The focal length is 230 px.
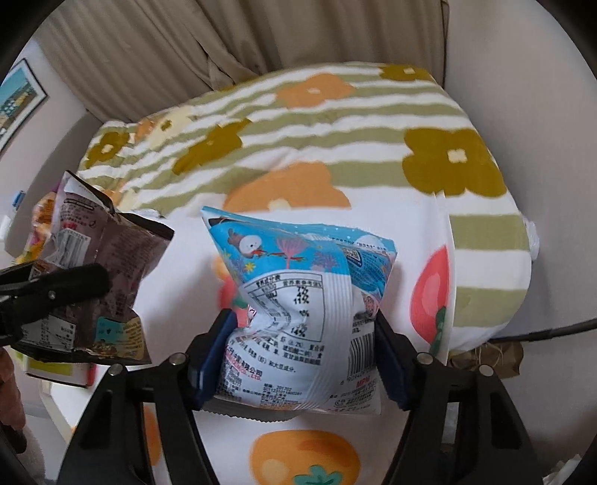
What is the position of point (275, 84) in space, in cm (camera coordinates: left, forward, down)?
(9.6, 74.6, -69.6)

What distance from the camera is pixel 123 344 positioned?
3.98 inches

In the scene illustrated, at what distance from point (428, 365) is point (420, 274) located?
0.118 metres

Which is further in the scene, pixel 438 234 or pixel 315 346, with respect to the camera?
pixel 438 234

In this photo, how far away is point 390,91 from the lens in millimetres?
583

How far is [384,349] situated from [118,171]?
1.258 metres

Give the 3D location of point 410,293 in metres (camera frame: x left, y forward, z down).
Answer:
(-0.087, 0.164, 0.031)

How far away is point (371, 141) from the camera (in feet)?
1.617

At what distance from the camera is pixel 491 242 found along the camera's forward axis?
0.312 m

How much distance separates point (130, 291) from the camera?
11.2 cm

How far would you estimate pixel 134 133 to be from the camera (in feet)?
2.959

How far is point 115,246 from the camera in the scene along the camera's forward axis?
0.105 m

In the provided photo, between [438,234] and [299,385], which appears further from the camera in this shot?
[438,234]

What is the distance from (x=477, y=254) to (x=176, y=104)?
1.662 m

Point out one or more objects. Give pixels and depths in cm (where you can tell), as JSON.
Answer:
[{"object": "black cable", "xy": [553, 332]}, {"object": "brown bag", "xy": [112, 261], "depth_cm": 10.1}]

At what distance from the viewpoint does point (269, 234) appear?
9.7 centimetres

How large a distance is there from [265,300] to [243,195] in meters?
0.478

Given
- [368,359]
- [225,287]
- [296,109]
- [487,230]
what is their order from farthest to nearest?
[296,109] > [487,230] > [225,287] > [368,359]
